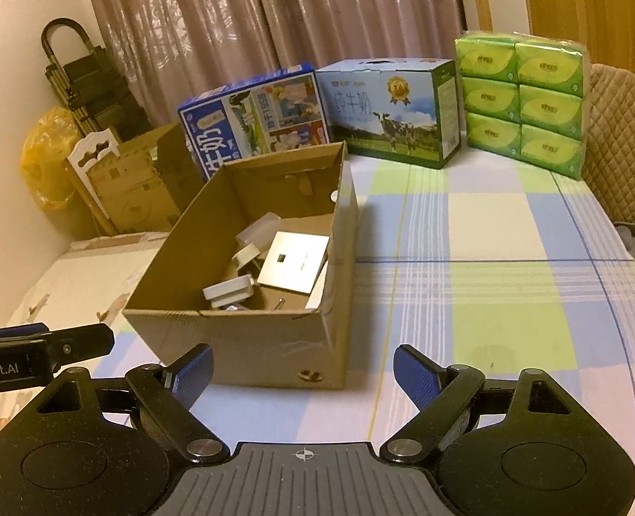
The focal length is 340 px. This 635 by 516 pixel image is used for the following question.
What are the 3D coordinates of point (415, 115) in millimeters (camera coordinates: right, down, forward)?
(184, -266, 581)

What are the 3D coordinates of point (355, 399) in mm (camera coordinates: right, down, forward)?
(39, 143, 326)

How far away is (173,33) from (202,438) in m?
1.948

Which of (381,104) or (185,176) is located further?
(185,176)

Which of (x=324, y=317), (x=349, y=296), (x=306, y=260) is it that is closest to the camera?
(x=324, y=317)

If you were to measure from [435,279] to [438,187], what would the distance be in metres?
0.230

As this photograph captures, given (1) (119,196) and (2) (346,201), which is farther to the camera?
(1) (119,196)

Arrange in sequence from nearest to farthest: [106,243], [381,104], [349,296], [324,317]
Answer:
[324,317], [349,296], [381,104], [106,243]

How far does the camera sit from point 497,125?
58.6cm

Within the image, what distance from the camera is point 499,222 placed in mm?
477

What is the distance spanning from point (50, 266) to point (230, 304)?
5.106 feet

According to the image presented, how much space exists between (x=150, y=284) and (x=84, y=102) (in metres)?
1.727

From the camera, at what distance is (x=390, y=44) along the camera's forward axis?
4.244 feet

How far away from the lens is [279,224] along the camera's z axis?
556 mm

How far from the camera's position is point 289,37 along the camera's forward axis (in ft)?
4.285

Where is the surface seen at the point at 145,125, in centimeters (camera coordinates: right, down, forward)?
(-105.2, -82.5, 180.3)

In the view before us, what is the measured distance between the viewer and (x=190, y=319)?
0.942ft

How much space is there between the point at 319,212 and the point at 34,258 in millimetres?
1553

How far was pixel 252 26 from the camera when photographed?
1351 mm

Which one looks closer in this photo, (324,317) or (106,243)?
(324,317)

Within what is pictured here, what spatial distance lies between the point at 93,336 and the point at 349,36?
5.282 ft

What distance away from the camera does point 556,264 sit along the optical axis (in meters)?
0.388

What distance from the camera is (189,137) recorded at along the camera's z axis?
2.081 feet
